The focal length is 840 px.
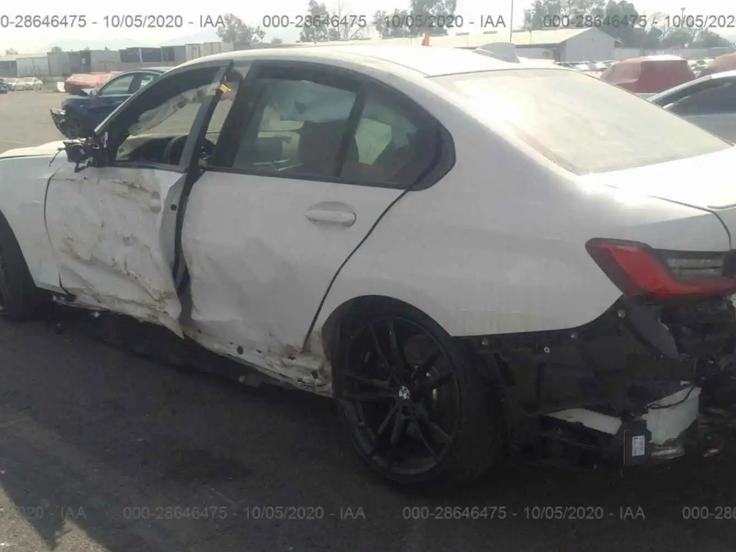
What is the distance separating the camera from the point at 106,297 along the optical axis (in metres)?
4.76

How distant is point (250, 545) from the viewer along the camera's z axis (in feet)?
10.4

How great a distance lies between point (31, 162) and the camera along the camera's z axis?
5.28 m

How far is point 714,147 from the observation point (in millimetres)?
3665

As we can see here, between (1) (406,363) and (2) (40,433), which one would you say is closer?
(1) (406,363)

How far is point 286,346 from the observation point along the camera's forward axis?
379 cm

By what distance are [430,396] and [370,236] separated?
2.21 feet

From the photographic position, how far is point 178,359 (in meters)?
4.77

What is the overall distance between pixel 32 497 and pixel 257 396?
1.32 meters

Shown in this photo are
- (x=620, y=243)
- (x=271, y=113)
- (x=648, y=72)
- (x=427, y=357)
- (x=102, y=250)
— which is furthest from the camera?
(x=648, y=72)

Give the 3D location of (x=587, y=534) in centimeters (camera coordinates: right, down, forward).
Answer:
(84, 99, 317)

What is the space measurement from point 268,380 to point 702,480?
203 centimetres

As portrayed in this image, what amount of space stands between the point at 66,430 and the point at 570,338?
2.61 metres

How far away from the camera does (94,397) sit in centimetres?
455

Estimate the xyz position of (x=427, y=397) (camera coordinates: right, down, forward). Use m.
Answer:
(0.24, 0.48, 3.30)

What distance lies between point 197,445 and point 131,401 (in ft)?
2.31

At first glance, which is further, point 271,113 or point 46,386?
point 46,386

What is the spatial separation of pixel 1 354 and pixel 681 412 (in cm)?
407

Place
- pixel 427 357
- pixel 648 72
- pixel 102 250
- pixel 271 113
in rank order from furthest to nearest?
1. pixel 648 72
2. pixel 102 250
3. pixel 271 113
4. pixel 427 357

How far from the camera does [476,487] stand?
11.5 ft

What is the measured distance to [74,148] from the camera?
15.5 feet

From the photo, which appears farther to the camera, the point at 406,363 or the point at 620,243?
the point at 406,363

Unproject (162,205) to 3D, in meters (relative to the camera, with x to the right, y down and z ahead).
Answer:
(-1.00, -0.34, 4.16)
